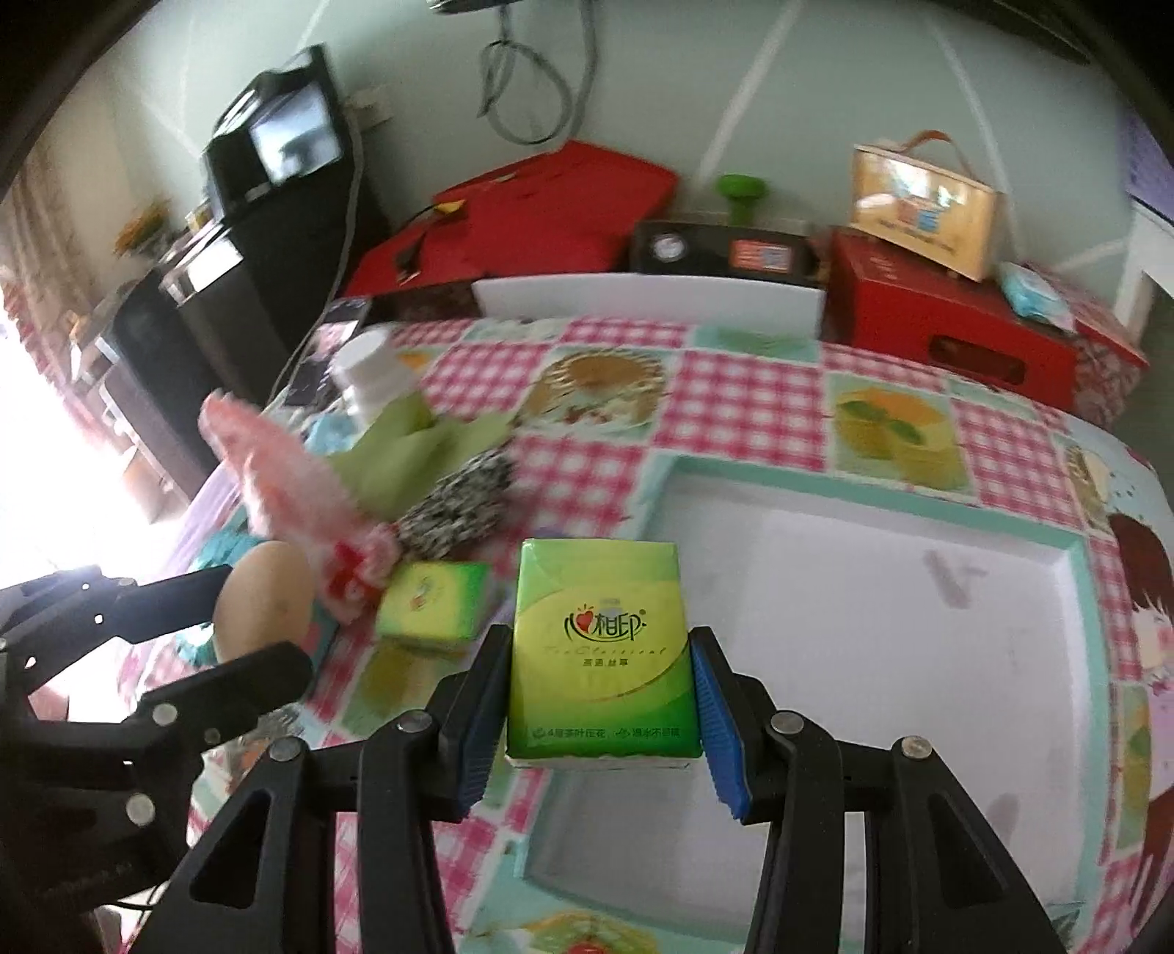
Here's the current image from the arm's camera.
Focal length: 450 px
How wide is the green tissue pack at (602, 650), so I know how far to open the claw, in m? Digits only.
0.043

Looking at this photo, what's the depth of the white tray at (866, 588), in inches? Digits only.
8.3

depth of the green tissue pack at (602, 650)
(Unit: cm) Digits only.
10.5

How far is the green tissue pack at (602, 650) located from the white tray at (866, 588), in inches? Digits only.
7.1

